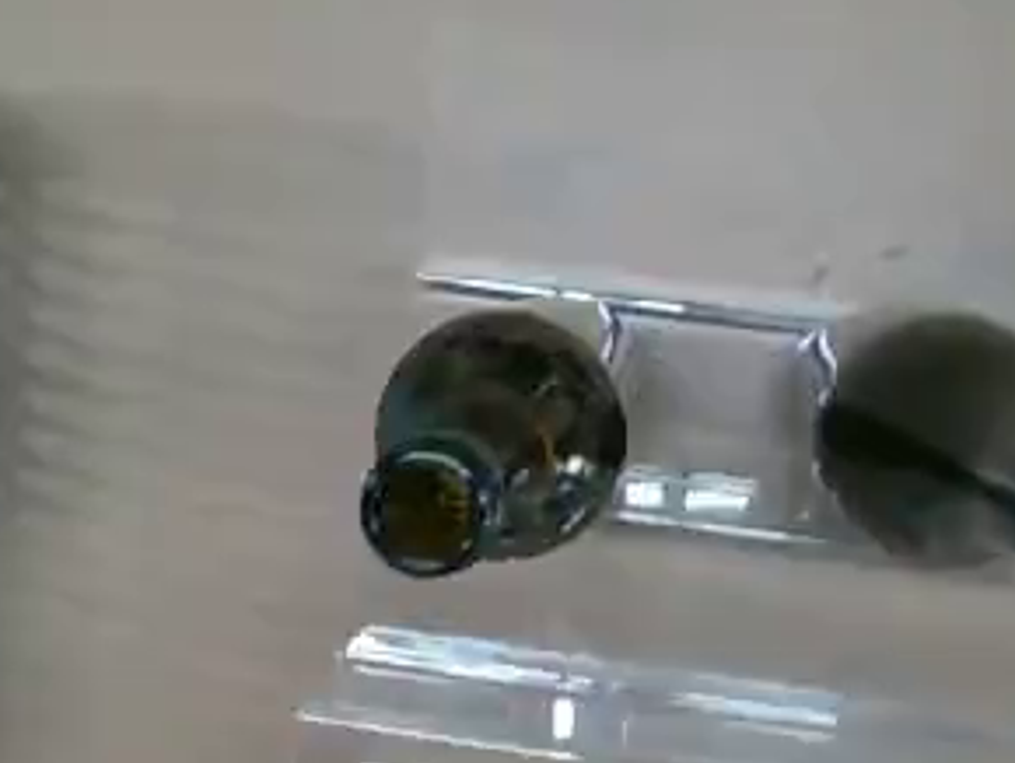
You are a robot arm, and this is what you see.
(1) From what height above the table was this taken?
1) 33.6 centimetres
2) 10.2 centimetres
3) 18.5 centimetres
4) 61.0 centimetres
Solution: 4) 61.0 centimetres
